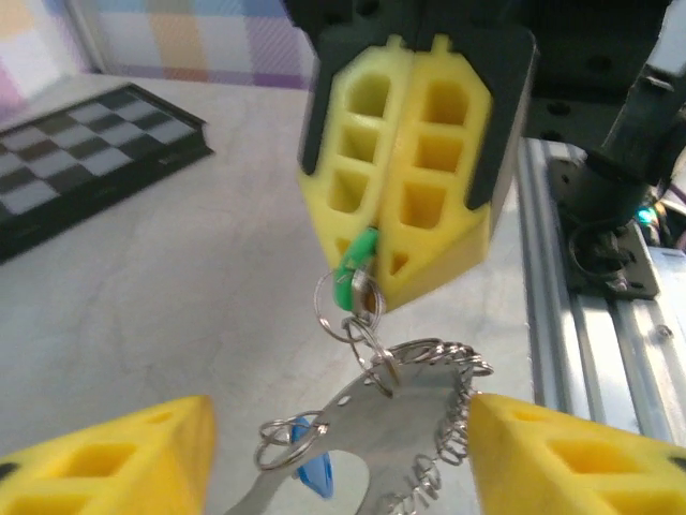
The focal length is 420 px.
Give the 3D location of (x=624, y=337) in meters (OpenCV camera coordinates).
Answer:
(0.224, 0.061, 0.325)

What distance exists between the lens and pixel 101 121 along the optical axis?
50.4cm

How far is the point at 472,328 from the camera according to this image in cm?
33.4

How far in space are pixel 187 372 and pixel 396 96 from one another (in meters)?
0.278

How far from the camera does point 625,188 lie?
0.349 metres

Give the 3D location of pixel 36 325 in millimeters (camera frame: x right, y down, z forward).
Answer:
(-251, 56, 348)

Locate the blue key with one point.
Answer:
[316, 474]

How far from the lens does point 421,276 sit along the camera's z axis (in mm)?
103

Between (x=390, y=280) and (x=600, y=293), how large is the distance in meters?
0.325

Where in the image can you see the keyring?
(450,354)

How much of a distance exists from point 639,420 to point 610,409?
0.018m

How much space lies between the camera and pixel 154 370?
1.037 feet

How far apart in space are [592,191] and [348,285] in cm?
35.1

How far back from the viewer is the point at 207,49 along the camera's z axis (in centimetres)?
71.6

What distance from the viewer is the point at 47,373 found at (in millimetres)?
316

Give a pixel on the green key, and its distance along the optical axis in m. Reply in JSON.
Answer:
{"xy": [357, 263], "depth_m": 0.103}

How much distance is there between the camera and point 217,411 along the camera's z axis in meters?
0.293

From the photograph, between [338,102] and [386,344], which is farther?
[386,344]

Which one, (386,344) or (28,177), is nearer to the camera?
(386,344)
